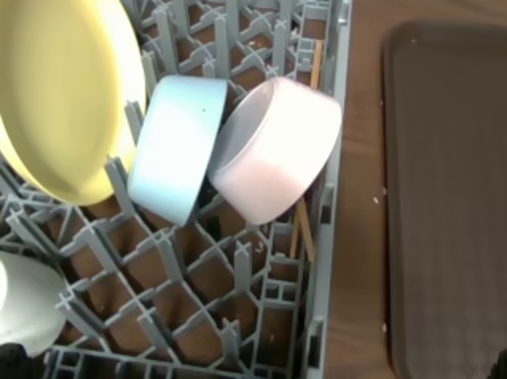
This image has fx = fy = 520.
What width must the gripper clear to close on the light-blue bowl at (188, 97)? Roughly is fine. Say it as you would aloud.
five centimetres
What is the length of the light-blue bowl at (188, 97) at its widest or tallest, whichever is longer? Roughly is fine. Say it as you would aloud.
ten centimetres
